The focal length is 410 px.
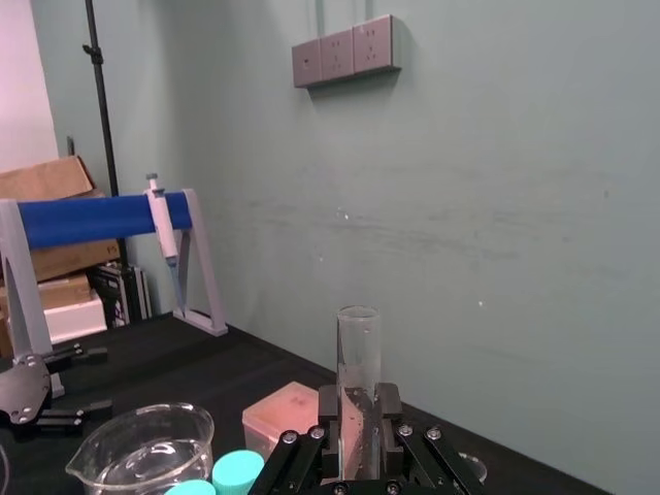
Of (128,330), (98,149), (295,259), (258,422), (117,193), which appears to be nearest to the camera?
(258,422)

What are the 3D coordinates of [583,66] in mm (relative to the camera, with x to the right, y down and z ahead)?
(355, -268, 574)

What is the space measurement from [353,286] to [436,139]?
15.09 inches

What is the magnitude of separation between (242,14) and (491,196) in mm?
803

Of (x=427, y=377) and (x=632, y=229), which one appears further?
(x=427, y=377)

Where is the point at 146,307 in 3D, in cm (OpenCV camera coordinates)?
(-81.0, 23.3, 175.1)

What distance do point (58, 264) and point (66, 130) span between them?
96.2 centimetres

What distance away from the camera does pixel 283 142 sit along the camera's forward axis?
102.7cm

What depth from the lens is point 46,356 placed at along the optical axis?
0.423 meters

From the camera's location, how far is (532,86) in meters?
0.622

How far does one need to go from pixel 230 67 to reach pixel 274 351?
0.817 meters

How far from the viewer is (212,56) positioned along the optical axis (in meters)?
1.161

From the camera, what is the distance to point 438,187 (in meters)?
0.759

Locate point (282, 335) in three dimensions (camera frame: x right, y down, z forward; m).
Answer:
(-0.152, 0.239, 1.188)

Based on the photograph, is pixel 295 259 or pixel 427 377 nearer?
pixel 427 377

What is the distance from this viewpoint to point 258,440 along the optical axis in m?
0.432

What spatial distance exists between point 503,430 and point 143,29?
1.623m

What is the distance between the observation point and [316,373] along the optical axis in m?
0.627

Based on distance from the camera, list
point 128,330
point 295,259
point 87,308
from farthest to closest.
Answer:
point 87,308
point 295,259
point 128,330

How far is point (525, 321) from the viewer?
695 mm

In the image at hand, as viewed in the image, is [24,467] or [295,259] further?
[295,259]

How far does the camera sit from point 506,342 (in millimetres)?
724

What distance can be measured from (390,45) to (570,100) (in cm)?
32.4
